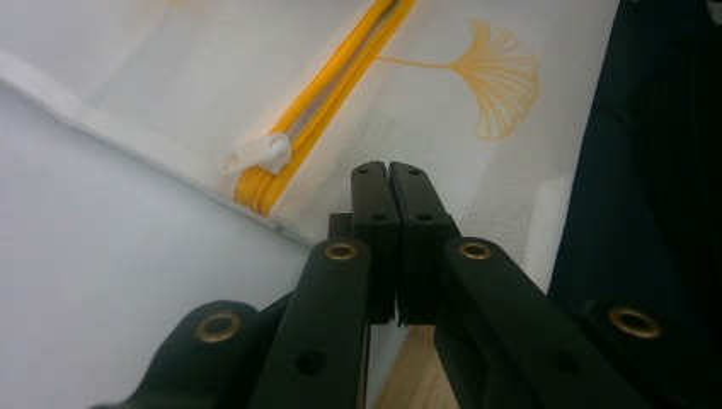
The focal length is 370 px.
From this vantage point, how far off is the spot at (120, 254)?
A: 3 centimetres B: 11 centimetres C: 5 centimetres
B

How far away does the spot at (45, 171) sit from the point where this was shot?
A: 9 centimetres B: 13 centimetres C: 25 centimetres D: 18 centimetres
B

Under 27 centimetres from the camera, the spot at (331, 69)?
A: Yes B: No
A

what depth is the spot at (455, 91) at
A: 23 centimetres B: 9 centimetres C: 36 centimetres D: 14 centimetres
D

